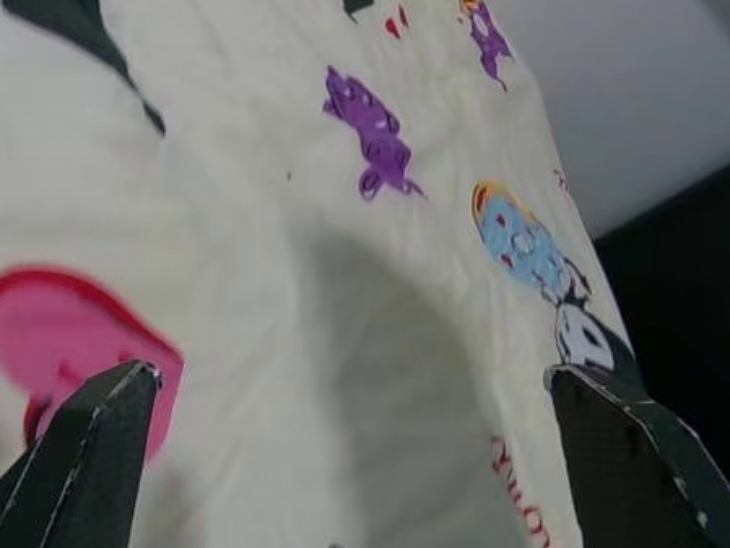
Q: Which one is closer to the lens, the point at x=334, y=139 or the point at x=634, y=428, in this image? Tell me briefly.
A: The point at x=634, y=428 is nearer.
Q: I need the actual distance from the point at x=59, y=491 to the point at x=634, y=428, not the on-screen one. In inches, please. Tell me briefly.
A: That's roughly 2.9 inches.
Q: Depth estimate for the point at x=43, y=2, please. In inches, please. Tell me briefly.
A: 10.3 inches or so.
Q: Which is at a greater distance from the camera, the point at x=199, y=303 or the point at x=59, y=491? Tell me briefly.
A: Farther: the point at x=199, y=303
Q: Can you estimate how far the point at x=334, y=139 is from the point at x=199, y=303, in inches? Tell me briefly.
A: approx 7.9 inches
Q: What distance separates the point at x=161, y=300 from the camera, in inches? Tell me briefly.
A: Estimated at 9.3 inches.
